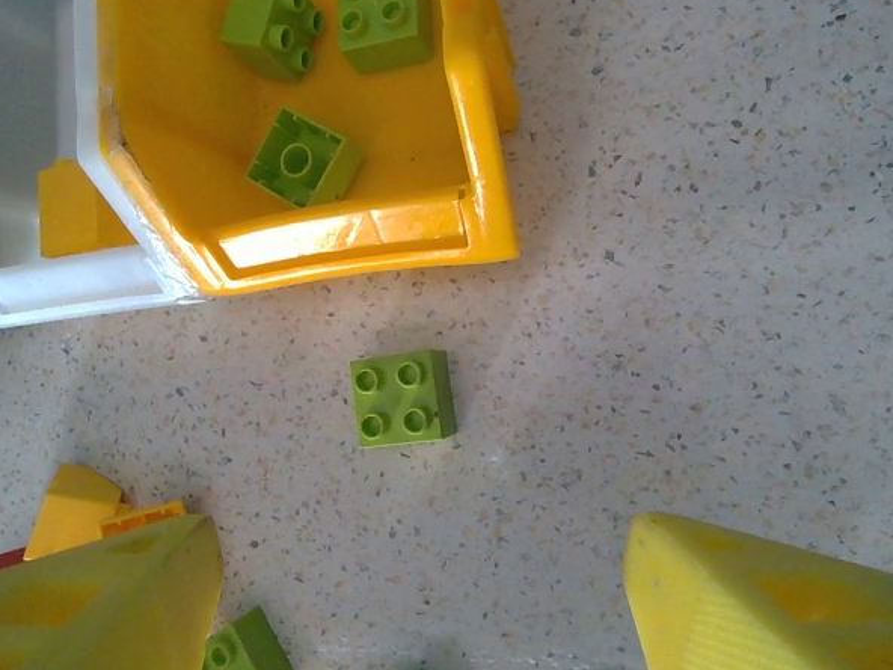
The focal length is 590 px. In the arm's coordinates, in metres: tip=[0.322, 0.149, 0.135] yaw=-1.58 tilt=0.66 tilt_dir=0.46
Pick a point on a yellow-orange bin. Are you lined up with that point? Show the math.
Yellow-orange bin: pixel (478, 183)
Going straight down, the gripper lands at: (535, 461)
Offset right in the picture ≈ -0.006 m
Offset up in the picture ≈ 0.084 m
Picture right, in the arm's axes = (cos(yaw), sin(yaw)) = (cos(-1.58), sin(-1.58)) = (-0.009, -1.000)
Picture up, in the arm's axes = (-sin(yaw), cos(yaw)) = (1.000, -0.009)
Move = offset right · picture right + offset up · picture up = -0.006 · (-0.009, -1.000) + 0.084 · (1.000, -0.009) = (0.084, 0.005) m
Goal = tip + move = (0.322, 0.149) + (0.084, 0.005) = (0.406, 0.154) m
Length of the move = √(0.084² + 0.005²) = 0.084 m
Lined up (within 0.02 m)? 0.084 ≥ 0.02, so no
